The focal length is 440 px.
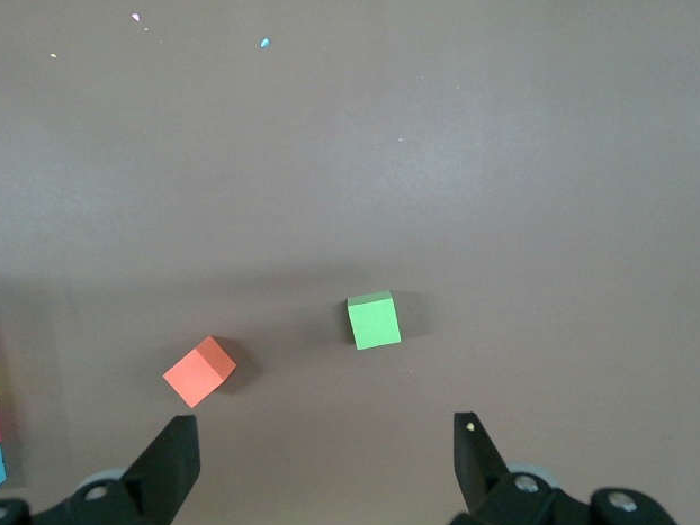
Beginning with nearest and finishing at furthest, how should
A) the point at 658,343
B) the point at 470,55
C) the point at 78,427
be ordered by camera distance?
the point at 470,55, the point at 658,343, the point at 78,427

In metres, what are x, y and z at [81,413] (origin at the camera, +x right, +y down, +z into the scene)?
(-0.404, 0.227, 0.655)

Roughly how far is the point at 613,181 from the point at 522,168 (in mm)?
127

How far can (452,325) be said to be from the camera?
0.620 metres

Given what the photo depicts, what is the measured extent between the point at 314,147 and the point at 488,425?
47.3cm

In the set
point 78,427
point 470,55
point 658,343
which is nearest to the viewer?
point 470,55

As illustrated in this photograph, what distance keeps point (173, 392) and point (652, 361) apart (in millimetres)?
700

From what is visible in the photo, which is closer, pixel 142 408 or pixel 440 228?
pixel 440 228

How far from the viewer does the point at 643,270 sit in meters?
0.601

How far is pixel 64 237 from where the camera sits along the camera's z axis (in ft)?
2.043

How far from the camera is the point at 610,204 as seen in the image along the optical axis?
0.591 metres

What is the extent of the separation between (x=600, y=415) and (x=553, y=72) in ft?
1.614

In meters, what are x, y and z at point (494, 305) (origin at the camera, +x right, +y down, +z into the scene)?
(0.205, 0.061, 0.614)

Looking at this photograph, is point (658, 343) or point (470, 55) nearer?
point (470, 55)

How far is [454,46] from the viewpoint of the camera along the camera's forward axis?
1.878 feet

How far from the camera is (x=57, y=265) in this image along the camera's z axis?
0.628 m

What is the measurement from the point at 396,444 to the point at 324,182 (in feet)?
1.306

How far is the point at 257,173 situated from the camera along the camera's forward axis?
603 mm

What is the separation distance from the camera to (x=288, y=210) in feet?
1.995

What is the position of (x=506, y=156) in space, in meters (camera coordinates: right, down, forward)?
(0.214, -0.144, 0.588)

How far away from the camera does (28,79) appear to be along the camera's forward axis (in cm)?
59.6

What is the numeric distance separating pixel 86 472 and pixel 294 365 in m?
0.367
